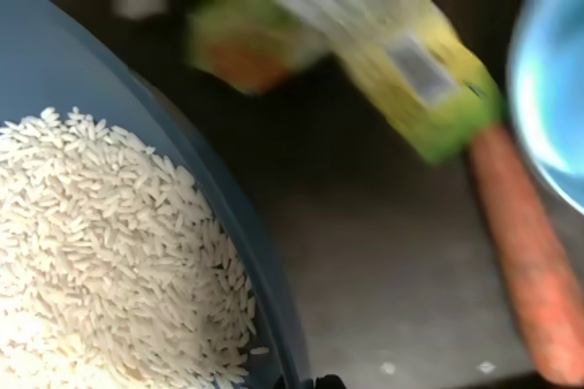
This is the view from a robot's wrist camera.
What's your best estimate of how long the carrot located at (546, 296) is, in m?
approx. 0.116 m

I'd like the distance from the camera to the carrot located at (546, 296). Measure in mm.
approx. 182 mm

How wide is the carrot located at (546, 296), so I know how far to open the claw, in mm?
approx. 25 mm

